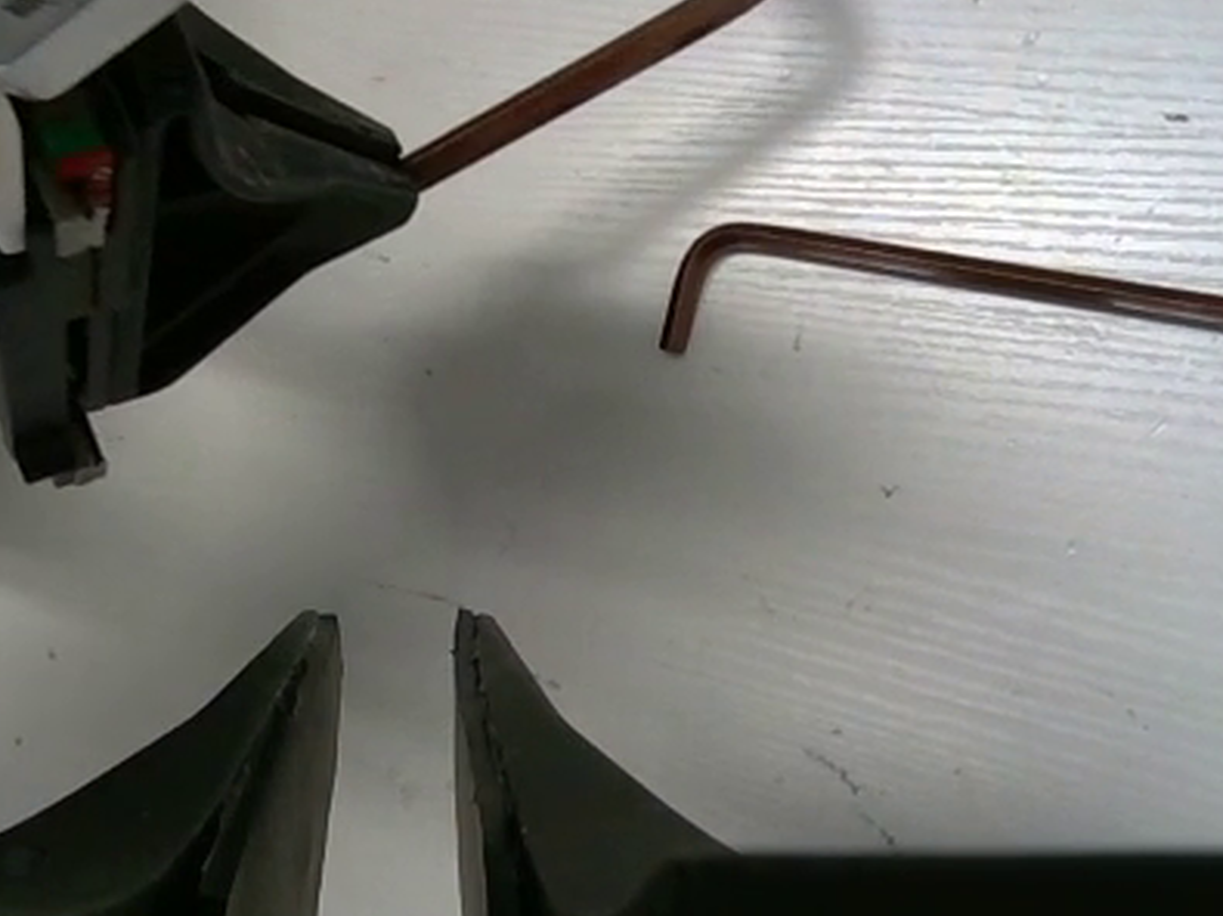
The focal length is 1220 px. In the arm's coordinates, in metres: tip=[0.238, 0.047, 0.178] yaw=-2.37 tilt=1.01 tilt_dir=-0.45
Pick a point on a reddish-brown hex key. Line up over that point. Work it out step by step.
Reddish-brown hex key: at (1150, 301)
Where the gripper would land: (750, 596)
Offset right in the picture ≈ 0.087 m
Offset up in the picture ≈ 0.063 m
Picture right, in the arm's axes = (cos(yaw), sin(yaw)) = (cos(-2.37), sin(-2.37)) = (-0.717, -0.697)
Picture up, in the arm's axes = (-sin(yaw), cos(yaw)) = (0.697, -0.717)
Move = offset right * picture right + offset up * picture up = 0.087 * (-0.717, -0.697) + 0.063 * (0.697, -0.717) = (-0.018, -0.106) m
New position = tip + move = (0.238, 0.047) + (-0.018, -0.106) = (0.220, -0.059) m
Distance to move = sqrt((-0.018)^2 + (-0.106)^2) = 0.108 m
Lined up before the move (within 0.02 m)? 0.108 >= 0.02, so no
